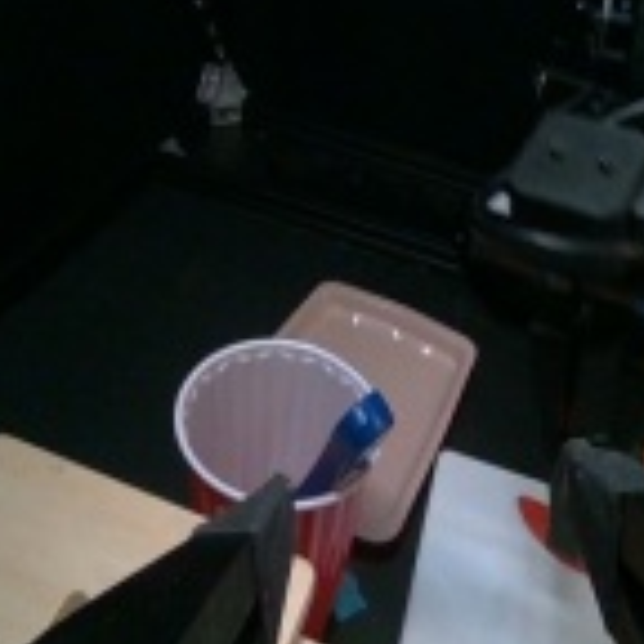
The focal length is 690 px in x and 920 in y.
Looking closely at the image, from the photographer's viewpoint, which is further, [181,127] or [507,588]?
[181,127]

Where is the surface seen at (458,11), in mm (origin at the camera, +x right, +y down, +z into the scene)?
(155, -262, 779)

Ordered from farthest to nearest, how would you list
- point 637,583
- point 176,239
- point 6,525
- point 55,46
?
point 176,239 > point 55,46 > point 6,525 > point 637,583

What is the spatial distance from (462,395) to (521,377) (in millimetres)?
61

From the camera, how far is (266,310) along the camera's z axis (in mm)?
599

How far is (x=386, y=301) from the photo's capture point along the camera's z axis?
621 millimetres

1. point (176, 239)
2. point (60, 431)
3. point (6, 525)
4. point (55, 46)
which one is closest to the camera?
point (6, 525)

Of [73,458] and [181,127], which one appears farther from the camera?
[181,127]

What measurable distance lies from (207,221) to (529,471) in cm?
37.0

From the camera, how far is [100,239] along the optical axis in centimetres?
65.1

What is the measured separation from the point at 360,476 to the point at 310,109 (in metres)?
0.62

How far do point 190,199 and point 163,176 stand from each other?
1.69 inches

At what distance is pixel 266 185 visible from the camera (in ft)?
2.43

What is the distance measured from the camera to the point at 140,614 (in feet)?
0.30

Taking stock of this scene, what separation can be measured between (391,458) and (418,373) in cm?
9.2

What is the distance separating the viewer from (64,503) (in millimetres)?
275

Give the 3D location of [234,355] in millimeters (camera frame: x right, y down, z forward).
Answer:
(-43, 13, 361)

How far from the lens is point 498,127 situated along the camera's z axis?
809 millimetres

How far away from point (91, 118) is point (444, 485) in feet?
1.33

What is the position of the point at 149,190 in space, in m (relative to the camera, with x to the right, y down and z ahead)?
(-0.171, -0.099, 0.734)

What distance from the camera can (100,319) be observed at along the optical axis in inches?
22.18

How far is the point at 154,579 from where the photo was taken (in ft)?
0.34

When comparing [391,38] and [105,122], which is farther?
[391,38]
